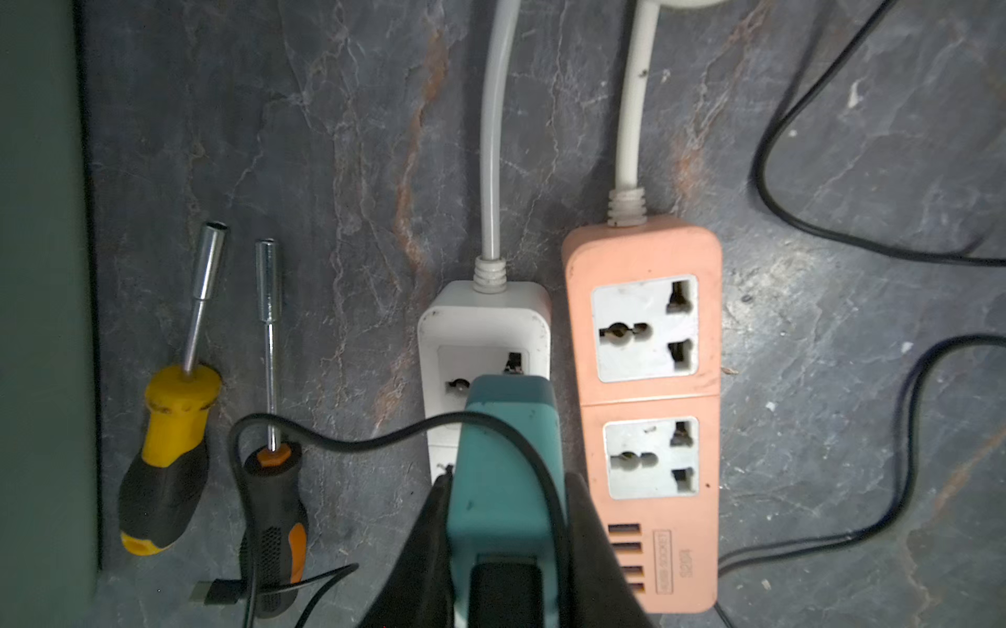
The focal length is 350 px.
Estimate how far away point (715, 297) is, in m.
0.11
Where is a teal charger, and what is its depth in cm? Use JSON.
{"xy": [498, 515], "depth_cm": 7.6}
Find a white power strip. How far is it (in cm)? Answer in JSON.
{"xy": [483, 334], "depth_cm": 12.5}
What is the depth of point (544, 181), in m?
0.14
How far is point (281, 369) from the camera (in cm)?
17.6
